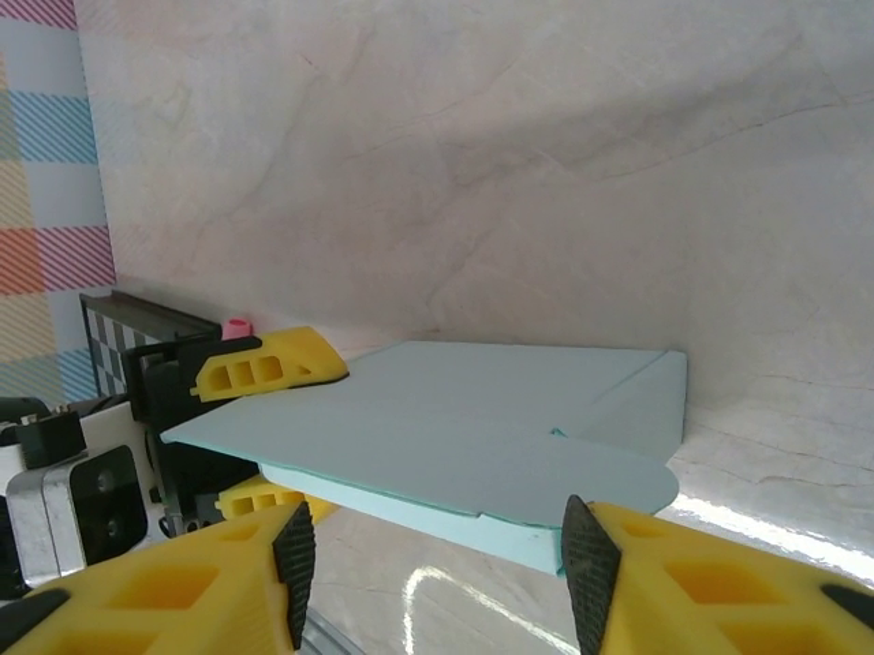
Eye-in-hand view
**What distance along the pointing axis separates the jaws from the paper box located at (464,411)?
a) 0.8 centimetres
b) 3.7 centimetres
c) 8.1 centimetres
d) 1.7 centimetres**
c) 8.1 centimetres

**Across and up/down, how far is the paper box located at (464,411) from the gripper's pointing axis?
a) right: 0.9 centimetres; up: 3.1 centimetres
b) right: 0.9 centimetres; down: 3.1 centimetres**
b) right: 0.9 centimetres; down: 3.1 centimetres

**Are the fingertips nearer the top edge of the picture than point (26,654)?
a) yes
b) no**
a) yes

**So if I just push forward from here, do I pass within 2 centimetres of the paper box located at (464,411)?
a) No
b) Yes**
a) No

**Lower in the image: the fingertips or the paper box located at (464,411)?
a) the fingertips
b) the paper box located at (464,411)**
a) the fingertips

